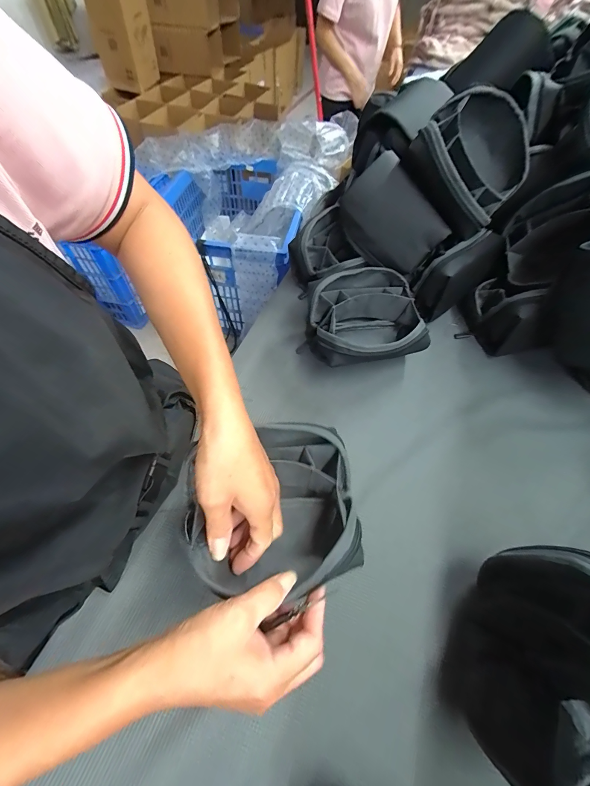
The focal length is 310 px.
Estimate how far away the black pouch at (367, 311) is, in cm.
47.6
